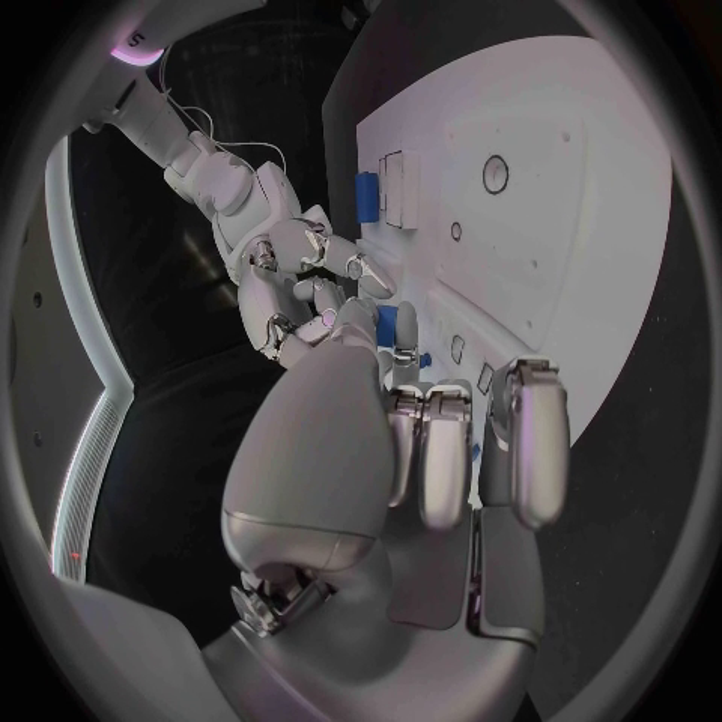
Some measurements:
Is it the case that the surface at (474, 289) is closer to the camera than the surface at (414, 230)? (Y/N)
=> Y.
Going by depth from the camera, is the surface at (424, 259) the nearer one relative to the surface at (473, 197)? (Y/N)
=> N.
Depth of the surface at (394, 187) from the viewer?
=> Around 18.3 cm.
